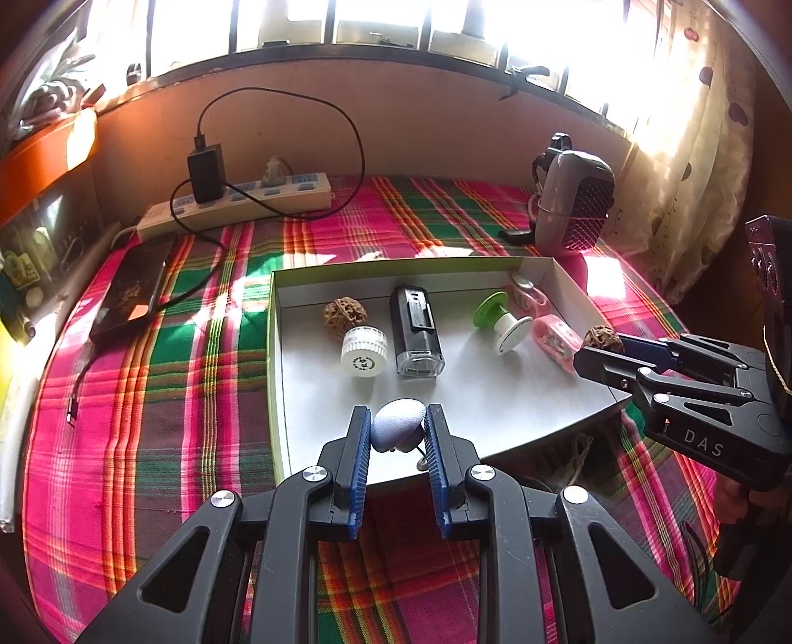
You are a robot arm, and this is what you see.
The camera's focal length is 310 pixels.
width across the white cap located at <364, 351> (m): 0.026
